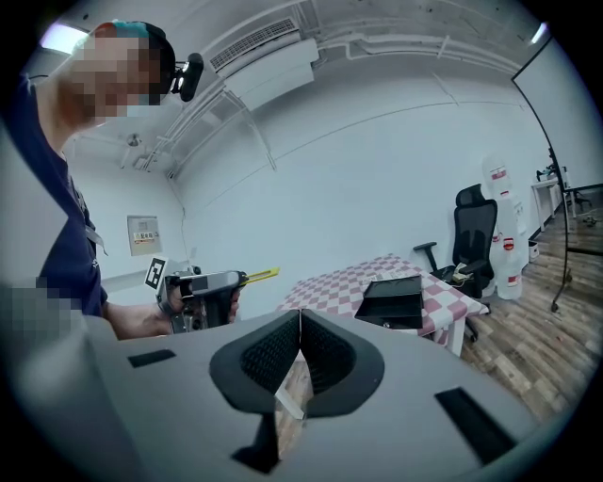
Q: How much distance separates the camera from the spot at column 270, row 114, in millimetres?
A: About 1503mm from the camera.
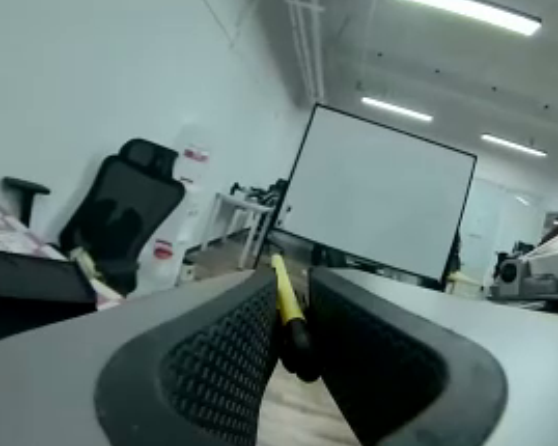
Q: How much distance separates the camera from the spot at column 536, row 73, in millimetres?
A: About 3261mm from the camera.
